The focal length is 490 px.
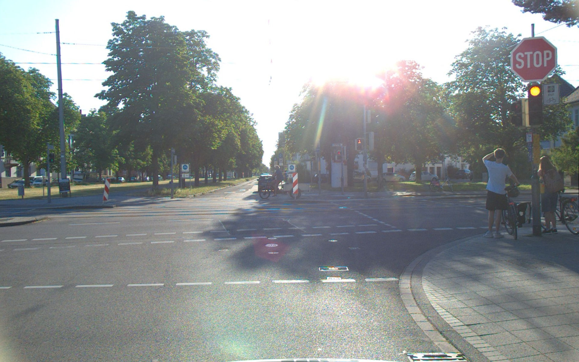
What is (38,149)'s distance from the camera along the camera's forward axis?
6518 centimetres

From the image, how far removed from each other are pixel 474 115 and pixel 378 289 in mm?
30003

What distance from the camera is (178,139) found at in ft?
136

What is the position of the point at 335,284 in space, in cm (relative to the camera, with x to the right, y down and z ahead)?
(58, 141, 676)

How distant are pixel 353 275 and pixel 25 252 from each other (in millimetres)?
7227

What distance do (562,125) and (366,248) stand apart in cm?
2879

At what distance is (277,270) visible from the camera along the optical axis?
25.9 ft

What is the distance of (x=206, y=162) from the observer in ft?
230

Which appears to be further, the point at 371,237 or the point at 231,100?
the point at 231,100

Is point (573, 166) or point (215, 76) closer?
point (573, 166)

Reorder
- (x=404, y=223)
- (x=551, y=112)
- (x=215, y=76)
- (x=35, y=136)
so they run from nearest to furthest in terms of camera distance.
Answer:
(x=404, y=223) < (x=551, y=112) < (x=215, y=76) < (x=35, y=136)

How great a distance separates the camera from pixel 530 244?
30.3 feet

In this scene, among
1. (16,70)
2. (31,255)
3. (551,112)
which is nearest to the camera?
(31,255)

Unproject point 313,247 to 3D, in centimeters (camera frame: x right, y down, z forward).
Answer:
(41, 138, 1009)

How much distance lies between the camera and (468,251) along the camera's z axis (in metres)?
9.23

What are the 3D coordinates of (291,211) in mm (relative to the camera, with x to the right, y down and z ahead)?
(-106, 1180, 18139)

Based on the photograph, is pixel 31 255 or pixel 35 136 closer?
pixel 31 255

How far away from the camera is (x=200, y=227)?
1382 centimetres

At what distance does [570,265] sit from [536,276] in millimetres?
890

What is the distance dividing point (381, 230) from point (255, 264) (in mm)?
5019

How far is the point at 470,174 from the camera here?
234ft

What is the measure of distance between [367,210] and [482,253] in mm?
8864

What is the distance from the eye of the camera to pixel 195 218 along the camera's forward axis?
51.8 ft
